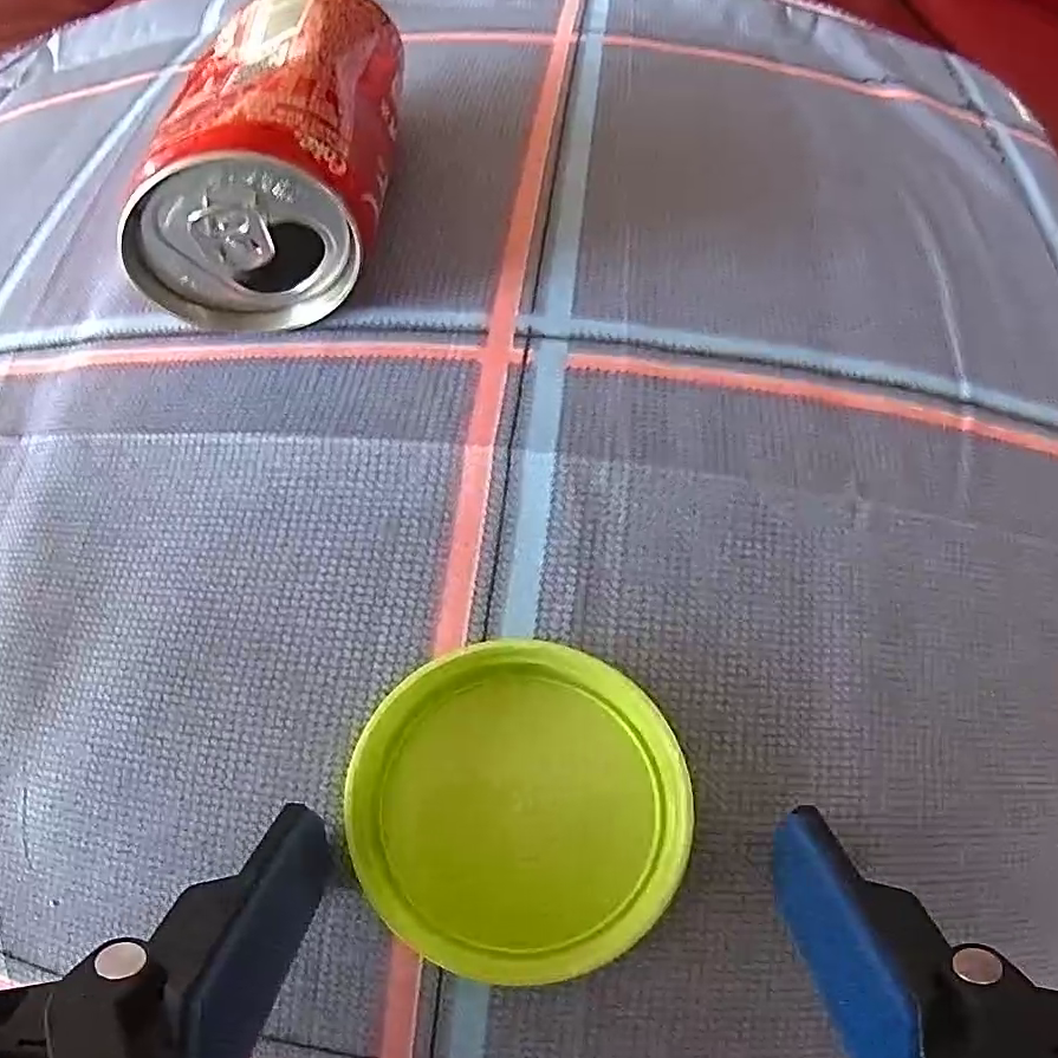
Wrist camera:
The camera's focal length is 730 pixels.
- How wide is the lime-green plastic lid, so I know how far to open the claw? Reply in plain English.
- I'd put it at 5.8 cm.
- What is the distance between the camera and the cloth? Reply in plain English.
- Roughly 13.6 cm from the viewpoint.
